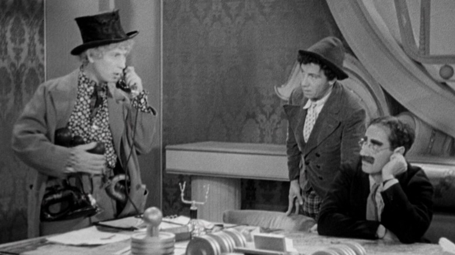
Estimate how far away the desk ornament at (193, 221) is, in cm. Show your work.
Edge pixels: (183, 180), (191, 238)
Actual size ≈ 22.1 cm
Size in the image = sqrt((191 - 183)^2 + (238 - 180)^2) = 59 px
Focal length ≈ 880 px
Depth = focal length * actual size / size in the image = 880 * 22.1 / 59 = 329.6 cm
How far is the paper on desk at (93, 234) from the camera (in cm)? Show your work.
Edge pixels: (47, 237), (131, 235)
Actual size ≈ 31.6 cm
Size in the image = sqrt((131 - 47)^2 + (237 - 235)^2) = 84 px
Depth = focal length * actual size / size in the image = 880 * 31.6 / 84 = 331.0 cm
